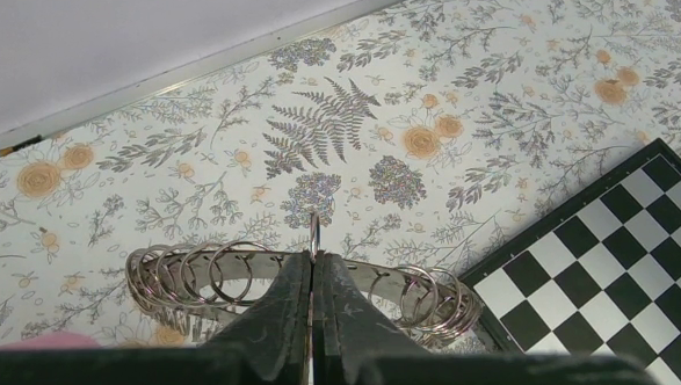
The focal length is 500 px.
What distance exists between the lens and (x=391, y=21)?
62.1 cm

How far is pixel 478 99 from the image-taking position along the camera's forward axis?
586mm

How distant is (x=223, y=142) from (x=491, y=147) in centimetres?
29.2

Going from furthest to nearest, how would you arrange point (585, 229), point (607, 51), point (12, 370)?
1. point (607, 51)
2. point (585, 229)
3. point (12, 370)

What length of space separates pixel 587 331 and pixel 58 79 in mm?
559

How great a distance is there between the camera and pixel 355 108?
0.557 metres

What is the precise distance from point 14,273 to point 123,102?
0.663ft

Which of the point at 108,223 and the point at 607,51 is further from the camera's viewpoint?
the point at 607,51

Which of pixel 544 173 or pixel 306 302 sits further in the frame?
pixel 544 173

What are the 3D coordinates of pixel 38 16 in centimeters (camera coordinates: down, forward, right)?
(-15.0, 41.7, -25.8)

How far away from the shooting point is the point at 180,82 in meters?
0.540

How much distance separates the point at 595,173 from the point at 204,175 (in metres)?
0.425

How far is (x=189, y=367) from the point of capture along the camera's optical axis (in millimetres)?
32

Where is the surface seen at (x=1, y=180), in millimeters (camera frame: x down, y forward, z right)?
(-12, 463, -324)

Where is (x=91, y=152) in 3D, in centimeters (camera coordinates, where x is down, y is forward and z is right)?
(-4.0, 48.9, -24.9)

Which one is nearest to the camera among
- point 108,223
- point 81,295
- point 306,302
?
point 306,302

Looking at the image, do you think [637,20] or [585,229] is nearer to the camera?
[585,229]

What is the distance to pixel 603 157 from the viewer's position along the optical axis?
0.573m

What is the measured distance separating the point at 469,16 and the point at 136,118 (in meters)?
0.425

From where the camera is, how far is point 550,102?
598mm

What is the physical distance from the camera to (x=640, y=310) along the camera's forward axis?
1.556ft

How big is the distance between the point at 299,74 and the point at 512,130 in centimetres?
24.9

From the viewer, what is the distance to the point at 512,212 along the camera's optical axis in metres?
0.525
